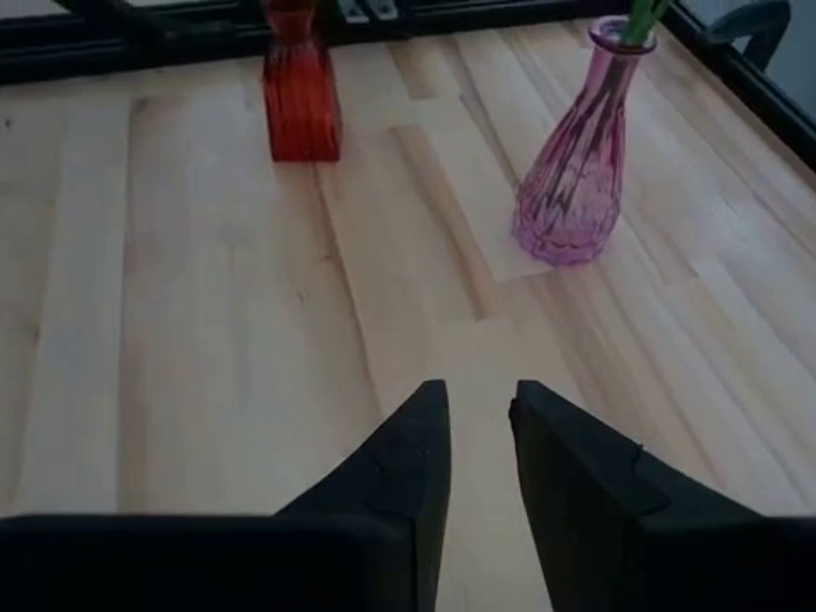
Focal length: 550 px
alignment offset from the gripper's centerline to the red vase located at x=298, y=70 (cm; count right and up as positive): (-10.3, 7.5)
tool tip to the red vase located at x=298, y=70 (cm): 33.5
